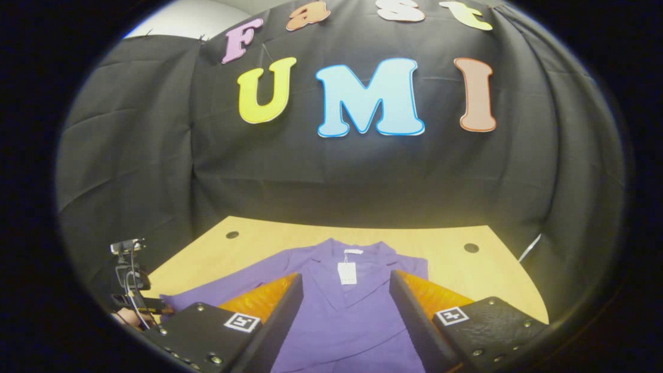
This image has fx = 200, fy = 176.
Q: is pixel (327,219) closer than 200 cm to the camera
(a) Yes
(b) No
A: a
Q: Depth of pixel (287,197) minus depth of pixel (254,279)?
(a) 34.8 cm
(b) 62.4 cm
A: a
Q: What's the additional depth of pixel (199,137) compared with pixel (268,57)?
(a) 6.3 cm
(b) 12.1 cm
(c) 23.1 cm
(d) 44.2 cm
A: c
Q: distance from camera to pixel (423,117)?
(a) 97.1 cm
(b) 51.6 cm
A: b
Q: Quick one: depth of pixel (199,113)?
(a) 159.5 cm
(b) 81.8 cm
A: b
